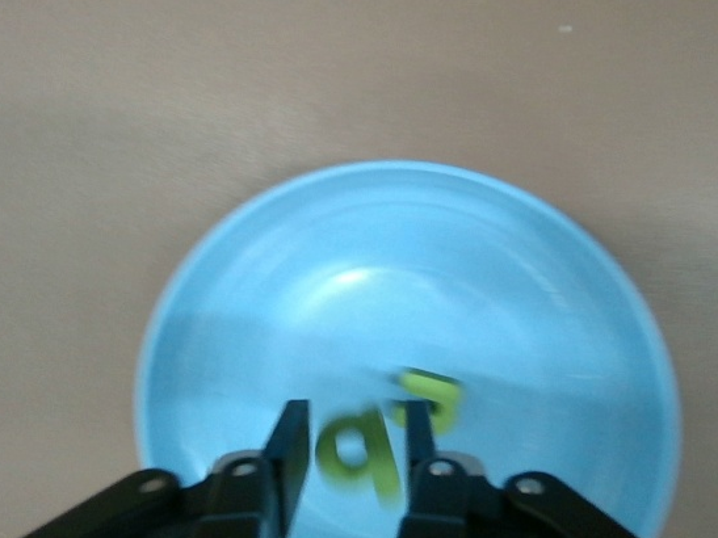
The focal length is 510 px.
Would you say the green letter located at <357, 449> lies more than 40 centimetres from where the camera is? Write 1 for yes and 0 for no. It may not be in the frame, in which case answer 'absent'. 0
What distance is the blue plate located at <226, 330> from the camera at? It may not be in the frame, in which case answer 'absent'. 20.9 centimetres
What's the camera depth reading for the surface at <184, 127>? 21.5 centimetres
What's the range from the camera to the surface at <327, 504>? 21.8 centimetres
